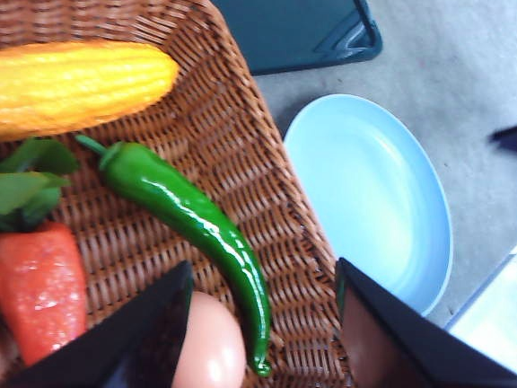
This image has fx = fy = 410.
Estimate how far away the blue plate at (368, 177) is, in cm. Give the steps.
Actual size ≈ 21.1 cm
Opposite edges: (328, 96), (431, 308)
Size in pixels = √((431 − 328)² + (308 − 96)²) = 236 px
Depth = focal length × actual size / size in pixels = 410 × 21.1 / 236 = 36.7 cm
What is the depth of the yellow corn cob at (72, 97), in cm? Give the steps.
Actual size ≈ 4.5 cm
Opposite edges: (65, 42), (77, 128)
Size in pixels = √((77 − 65)² + (128 − 42)²) = 87 px
Depth = focal length × actual size / size in pixels = 410 × 4.5 / 87 = 21.2 cm
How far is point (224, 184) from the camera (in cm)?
27.8
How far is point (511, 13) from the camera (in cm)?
76.2
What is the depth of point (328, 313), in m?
0.258
